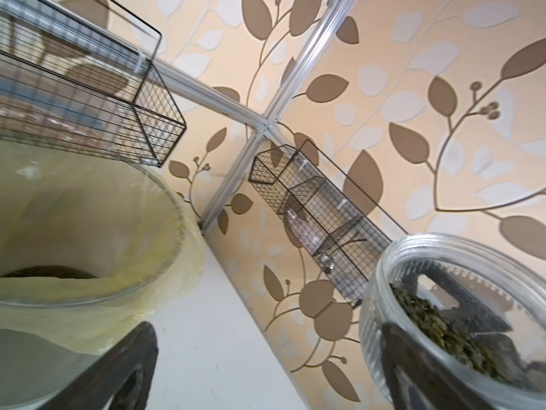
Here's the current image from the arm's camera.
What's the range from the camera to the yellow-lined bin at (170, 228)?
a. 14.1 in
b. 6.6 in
a
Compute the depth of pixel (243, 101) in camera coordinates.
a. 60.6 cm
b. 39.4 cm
a
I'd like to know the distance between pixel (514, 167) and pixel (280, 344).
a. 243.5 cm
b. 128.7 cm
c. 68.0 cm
c
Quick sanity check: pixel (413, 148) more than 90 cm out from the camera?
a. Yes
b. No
b
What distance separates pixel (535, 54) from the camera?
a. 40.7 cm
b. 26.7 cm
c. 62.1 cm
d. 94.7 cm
a
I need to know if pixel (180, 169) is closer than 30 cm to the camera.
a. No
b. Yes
a
